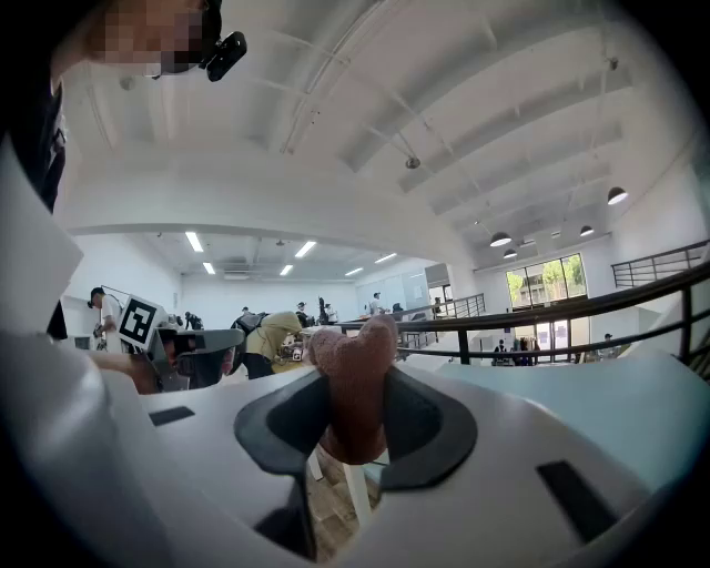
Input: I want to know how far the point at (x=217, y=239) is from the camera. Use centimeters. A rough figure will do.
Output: 381 cm
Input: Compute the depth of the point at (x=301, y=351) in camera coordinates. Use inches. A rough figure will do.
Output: 57 in
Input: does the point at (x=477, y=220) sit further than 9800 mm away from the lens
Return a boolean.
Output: False
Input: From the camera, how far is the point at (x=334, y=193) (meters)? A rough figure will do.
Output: 2.49 m
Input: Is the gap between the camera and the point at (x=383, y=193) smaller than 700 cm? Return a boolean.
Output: True
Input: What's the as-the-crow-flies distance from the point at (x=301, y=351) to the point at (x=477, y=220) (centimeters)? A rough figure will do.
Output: 587 cm
